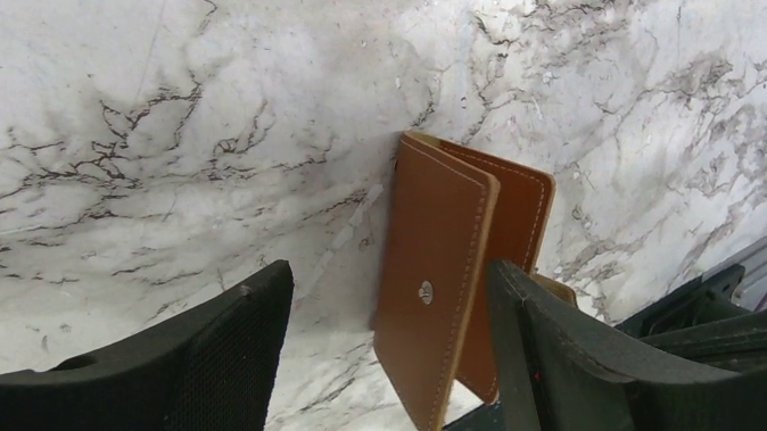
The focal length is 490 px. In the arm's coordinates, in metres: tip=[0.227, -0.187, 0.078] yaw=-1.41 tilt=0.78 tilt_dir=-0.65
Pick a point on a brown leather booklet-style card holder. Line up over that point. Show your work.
Brown leather booklet-style card holder: at (472, 199)
Spot straight below the gripper: (291, 203)
Error right in the image ≈ 0.034 m
Error up in the image ≈ 0.015 m
Image right, in the arm's axes = (cos(yaw), sin(yaw)) = (cos(-1.41), sin(-1.41)) = (0.160, -0.987)
Image up, in the arm's axes = (-sin(yaw), cos(yaw)) = (0.987, 0.160)
Move = error right × image right + error up × image up = 0.034 × (0.160, -0.987) + 0.015 × (0.987, 0.160) = (0.020, -0.031) m
New position = tip + move = (0.227, -0.187) + (0.020, -0.031) = (0.247, -0.218) m
Distance to move = √(0.020² + (-0.031)²) = 0.037 m
Lined up to begin with (within 0.02 m)? 0.037 ≥ 0.02, so no
